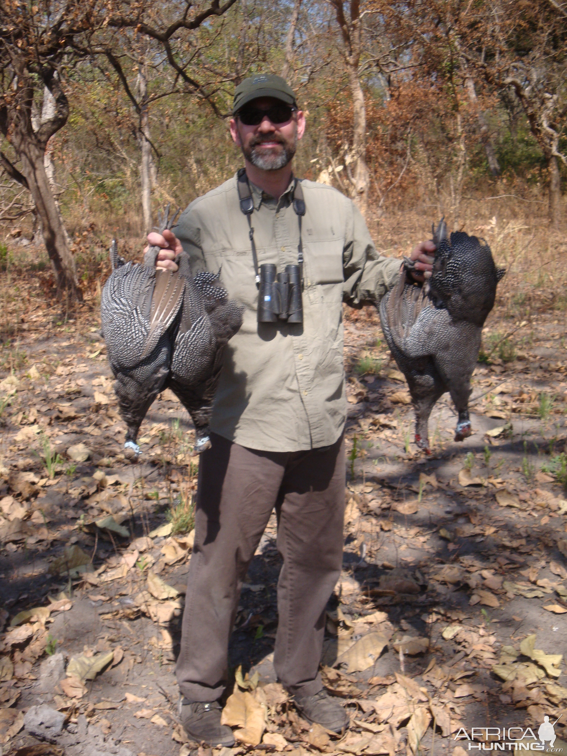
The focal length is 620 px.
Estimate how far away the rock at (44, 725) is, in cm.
243.6
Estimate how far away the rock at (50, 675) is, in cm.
271.1
